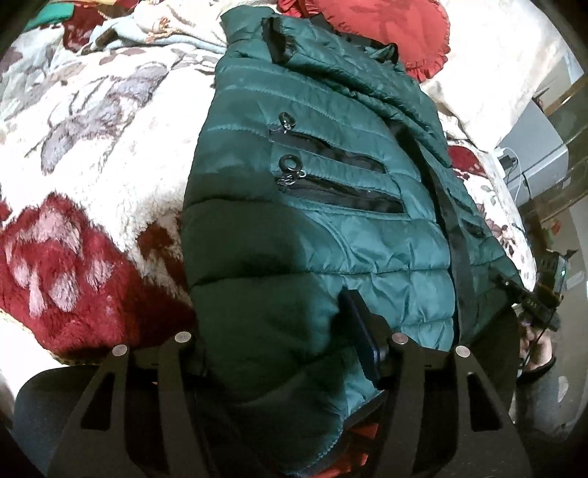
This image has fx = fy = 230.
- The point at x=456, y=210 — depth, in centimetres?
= 24.4
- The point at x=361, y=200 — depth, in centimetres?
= 15.0
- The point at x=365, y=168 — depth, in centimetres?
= 17.1
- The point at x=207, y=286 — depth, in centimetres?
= 8.7
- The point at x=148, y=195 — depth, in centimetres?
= 11.6
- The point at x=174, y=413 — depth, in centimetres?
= 4.0
